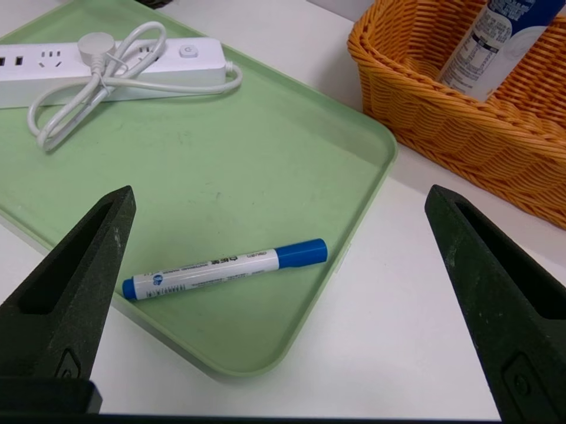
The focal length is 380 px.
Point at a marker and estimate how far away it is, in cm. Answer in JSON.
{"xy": [152, 284], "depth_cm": 25.2}
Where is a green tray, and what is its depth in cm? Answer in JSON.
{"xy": [252, 165], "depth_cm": 33.3}
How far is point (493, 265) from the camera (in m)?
0.083
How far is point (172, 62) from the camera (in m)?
0.344
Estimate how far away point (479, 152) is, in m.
0.314
